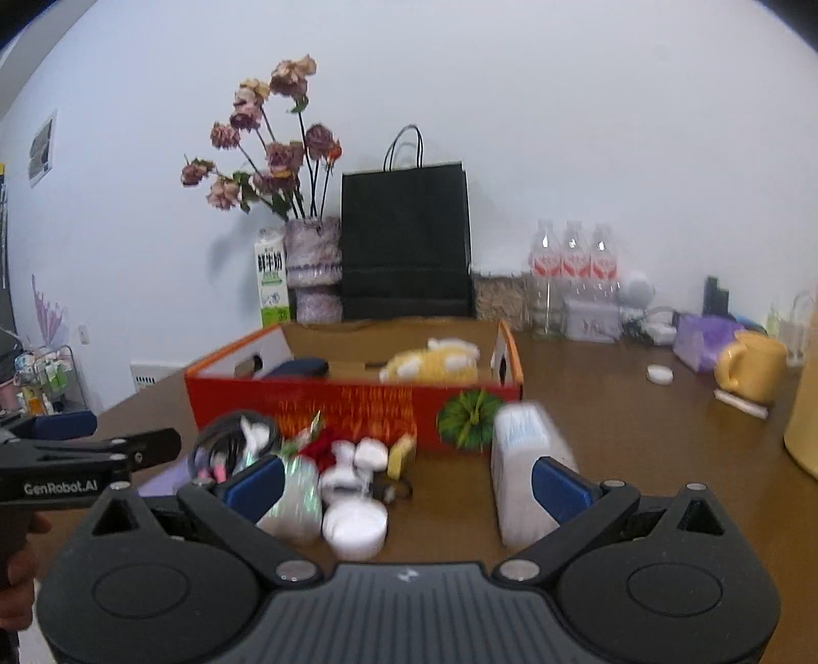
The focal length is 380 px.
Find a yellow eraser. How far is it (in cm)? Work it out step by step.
Position in the image: (402, 452)
Edges: (387, 474), (413, 436)
Apparent size = sqrt((413 - 387)**2 + (474 - 436)**2) = 46 px
Actual size ~ 3.9 cm
Depth = focal length * actual size / apparent size = 380 * 3.9 / 46 = 32.2 cm
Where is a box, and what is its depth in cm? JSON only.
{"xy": [359, 406], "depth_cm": 32.1}
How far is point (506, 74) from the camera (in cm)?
62.9
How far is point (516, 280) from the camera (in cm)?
68.7
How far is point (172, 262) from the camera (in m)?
0.999
